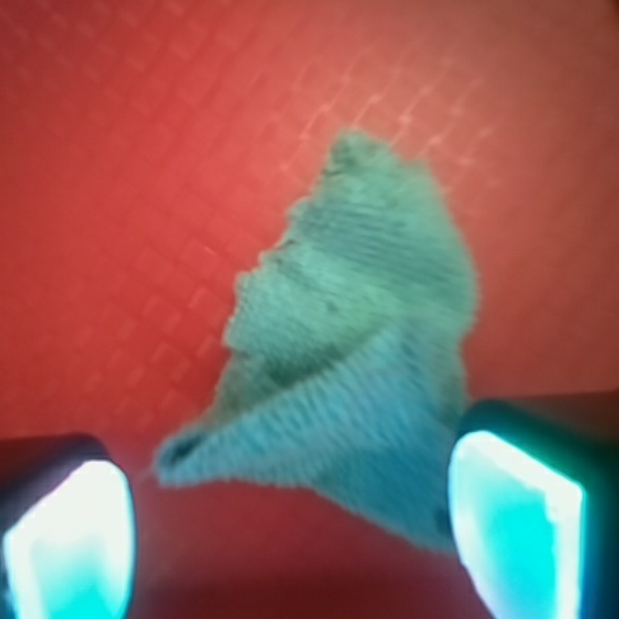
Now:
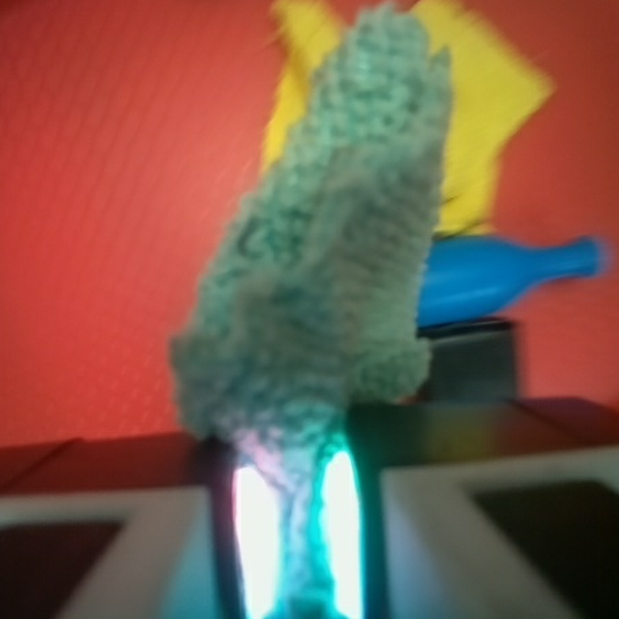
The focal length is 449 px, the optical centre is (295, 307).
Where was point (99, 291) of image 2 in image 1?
[354, 18]
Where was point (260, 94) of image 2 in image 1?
out of view
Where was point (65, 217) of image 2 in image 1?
out of view
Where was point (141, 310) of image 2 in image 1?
[425, 70]
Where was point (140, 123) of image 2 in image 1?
out of view
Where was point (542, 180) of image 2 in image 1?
out of view
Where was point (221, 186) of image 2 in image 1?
out of view
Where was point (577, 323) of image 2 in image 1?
out of view
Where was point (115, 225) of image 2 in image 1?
out of view
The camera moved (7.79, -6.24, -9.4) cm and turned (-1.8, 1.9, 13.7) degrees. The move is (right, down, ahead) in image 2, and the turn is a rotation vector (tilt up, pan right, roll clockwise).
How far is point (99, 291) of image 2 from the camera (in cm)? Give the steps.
Match in image 1: (354, 18)
Lens distortion: too large to triangulate
Estimated depth ≈ 19.0 cm
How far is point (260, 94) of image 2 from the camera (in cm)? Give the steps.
Match in image 1: out of view, so can't triangulate
Estimated depth ≈ 18.0 cm
